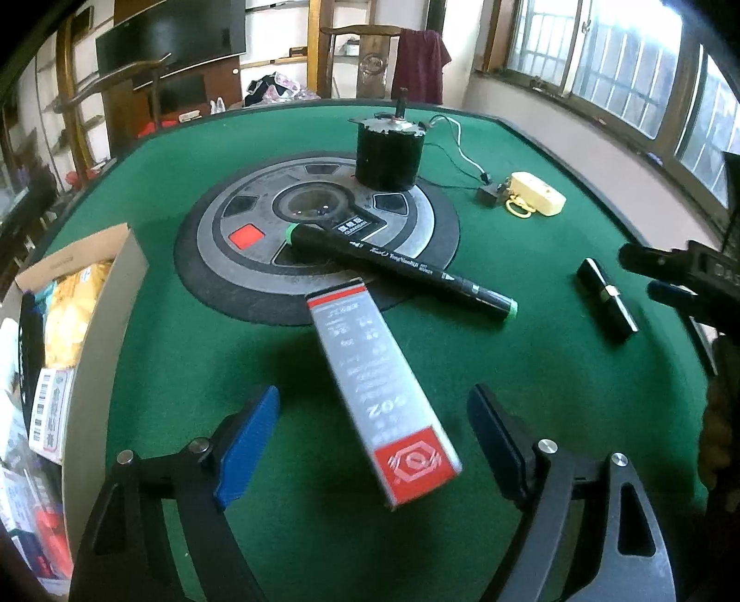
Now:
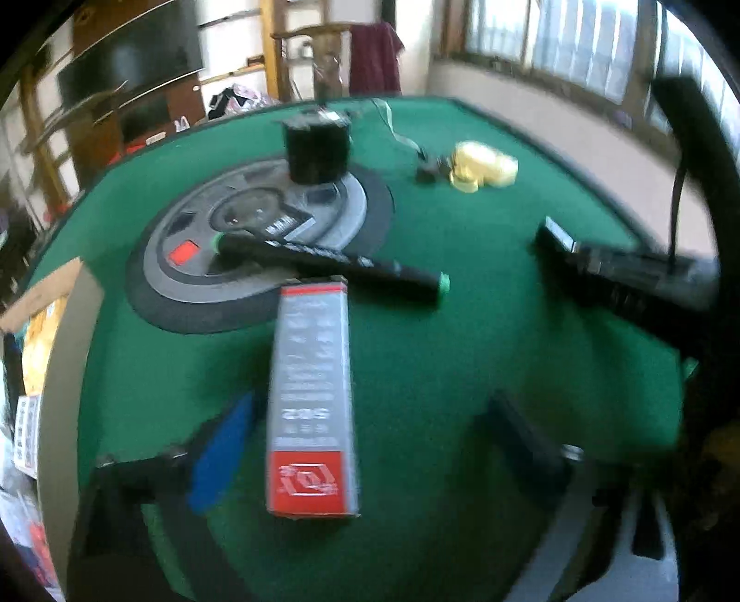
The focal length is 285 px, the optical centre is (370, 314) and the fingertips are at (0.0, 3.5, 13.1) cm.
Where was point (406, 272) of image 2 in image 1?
[481, 291]
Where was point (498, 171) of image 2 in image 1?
[548, 203]
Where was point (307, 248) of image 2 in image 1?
[387, 253]
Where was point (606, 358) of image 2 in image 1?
[645, 392]
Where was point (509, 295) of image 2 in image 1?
[561, 326]
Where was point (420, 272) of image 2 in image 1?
[493, 294]
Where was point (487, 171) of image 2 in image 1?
[539, 201]
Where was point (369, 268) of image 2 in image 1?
[449, 282]
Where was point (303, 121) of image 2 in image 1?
[380, 125]
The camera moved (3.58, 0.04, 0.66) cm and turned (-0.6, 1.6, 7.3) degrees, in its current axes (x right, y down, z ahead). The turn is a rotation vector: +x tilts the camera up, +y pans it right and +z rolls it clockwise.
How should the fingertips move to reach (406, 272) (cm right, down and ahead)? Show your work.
Same point in image 1: (481, 291)
Lens distortion: too large to triangulate
Estimated depth: about 13.8 cm
Right of the camera = (x - centre x) * depth / focal length = (406 - 370) * 13.8 / 285 = 1.7 cm
Down from the camera = (y - centre y) * depth / focal length = (272 - 314) * 13.8 / 285 = -2.0 cm
From the fingertips = (right, down, depth) - fingertips = (1.7, -2.0, 13.8) - (0.0, 3.5, 13.1) = (1.7, -5.5, 0.7) cm
If I closed now, would that point be between the fingertips? no
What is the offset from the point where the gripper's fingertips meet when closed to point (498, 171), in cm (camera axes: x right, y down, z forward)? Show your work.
Same point in image 1: (548, 203)
Lens distortion: too large to triangulate
Estimated depth: about 21.8 cm
Right of the camera: about 11.7 cm
Down from the camera: about -13.1 cm
From the fingertips = (right, down, depth) - fingertips = (11.7, -13.1, 21.8) - (0.0, 3.5, 13.1) = (11.7, -16.6, 8.7) cm
If I closed now, would that point be between the fingertips? no
